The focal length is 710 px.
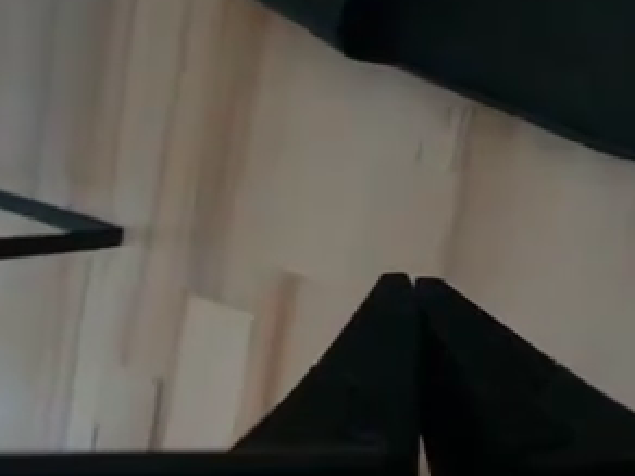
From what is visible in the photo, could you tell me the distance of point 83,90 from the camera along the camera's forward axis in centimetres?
41.2

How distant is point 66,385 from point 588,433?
0.416 metres

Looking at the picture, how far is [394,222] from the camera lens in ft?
1.087

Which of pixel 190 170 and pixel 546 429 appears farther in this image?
pixel 190 170

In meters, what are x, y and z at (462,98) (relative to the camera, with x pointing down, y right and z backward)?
(-0.063, 0.066, -0.313)

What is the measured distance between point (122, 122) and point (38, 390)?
17.4cm

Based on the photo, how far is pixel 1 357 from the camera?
0.456 m

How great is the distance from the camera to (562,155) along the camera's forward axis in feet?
0.968

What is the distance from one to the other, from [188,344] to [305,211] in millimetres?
102

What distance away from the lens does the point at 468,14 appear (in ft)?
0.917

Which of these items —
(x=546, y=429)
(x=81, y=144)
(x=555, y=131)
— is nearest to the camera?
(x=546, y=429)

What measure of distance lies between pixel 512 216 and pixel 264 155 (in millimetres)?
129

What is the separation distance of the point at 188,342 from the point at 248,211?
8.1 centimetres

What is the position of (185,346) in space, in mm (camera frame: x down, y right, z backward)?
(58, -71, -390)

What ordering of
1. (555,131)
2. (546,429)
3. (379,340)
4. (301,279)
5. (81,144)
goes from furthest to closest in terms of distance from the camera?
(81,144), (301,279), (555,131), (379,340), (546,429)

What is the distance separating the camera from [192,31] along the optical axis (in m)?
0.375

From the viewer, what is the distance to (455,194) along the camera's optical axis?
0.317 meters

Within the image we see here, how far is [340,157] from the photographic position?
1.120ft

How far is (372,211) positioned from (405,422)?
27.3 cm

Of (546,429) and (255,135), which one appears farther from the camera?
(255,135)

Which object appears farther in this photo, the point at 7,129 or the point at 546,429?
the point at 7,129

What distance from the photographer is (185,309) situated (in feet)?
1.275

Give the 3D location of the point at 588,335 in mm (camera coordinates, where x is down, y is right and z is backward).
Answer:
(41, 115, -297)
